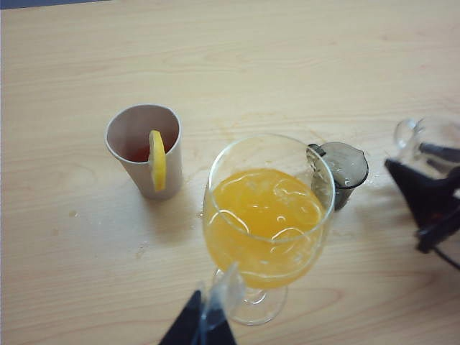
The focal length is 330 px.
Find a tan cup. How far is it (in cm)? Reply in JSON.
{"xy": [128, 129], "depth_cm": 34.4}
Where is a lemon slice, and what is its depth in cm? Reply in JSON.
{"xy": [157, 157], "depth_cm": 27.0}
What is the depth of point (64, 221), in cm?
36.3
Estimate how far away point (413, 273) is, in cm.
34.1
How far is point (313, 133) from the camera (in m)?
0.441
